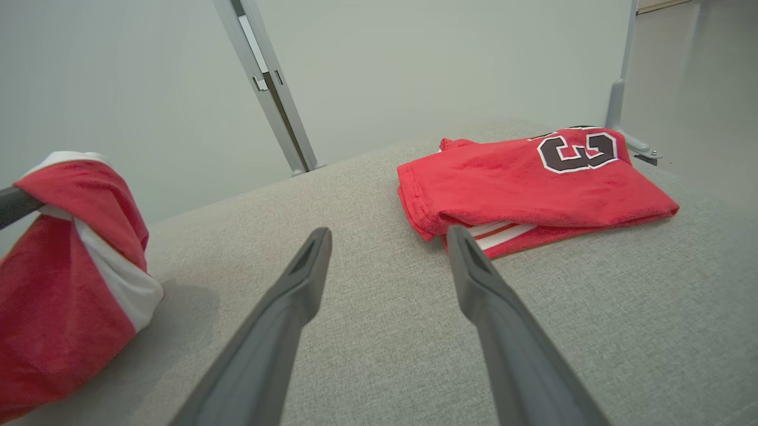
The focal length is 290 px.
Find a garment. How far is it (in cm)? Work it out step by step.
Location: (540, 190)
Edges: (402, 204), (651, 182)
Size in pixels = sqrt((651 - 402)**2 + (204 - 182)**2) = 250 px
Real size ~ 21.9 cm
Distance from the camera = focal length * real size / size in pixels = 290 * 21.9 / 250 = 25.4 cm
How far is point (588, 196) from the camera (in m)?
0.247
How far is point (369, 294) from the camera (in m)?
0.240
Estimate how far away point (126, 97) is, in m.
0.692
